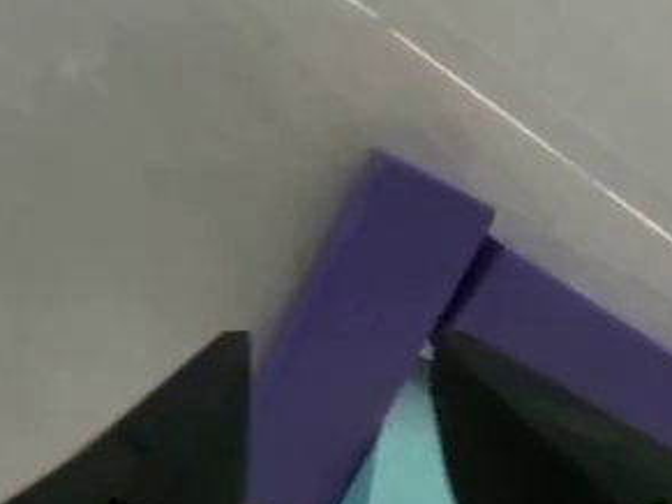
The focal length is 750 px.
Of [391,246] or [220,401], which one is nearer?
[220,401]

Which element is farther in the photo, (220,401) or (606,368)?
(606,368)

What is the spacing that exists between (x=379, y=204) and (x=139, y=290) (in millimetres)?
52

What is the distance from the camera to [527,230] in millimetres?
161

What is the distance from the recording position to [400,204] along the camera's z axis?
142 millimetres

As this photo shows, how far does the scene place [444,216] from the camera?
0.471 feet

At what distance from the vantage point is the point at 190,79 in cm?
14.4

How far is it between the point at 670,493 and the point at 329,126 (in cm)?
10.1

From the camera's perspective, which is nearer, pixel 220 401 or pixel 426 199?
pixel 220 401

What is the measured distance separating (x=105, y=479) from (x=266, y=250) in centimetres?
9.3

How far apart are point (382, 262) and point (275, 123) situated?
0.113ft

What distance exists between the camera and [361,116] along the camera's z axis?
15.0cm

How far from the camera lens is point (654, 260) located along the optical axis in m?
0.17

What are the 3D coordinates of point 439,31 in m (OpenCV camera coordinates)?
(0.020, -0.044, 0.149)

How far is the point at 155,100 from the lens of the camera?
144 millimetres

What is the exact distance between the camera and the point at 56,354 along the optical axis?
152mm

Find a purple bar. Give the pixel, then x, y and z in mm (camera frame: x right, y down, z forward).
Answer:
(356,334), at (4, 16, 147)

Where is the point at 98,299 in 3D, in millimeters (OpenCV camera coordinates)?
(-49, 10, 151)
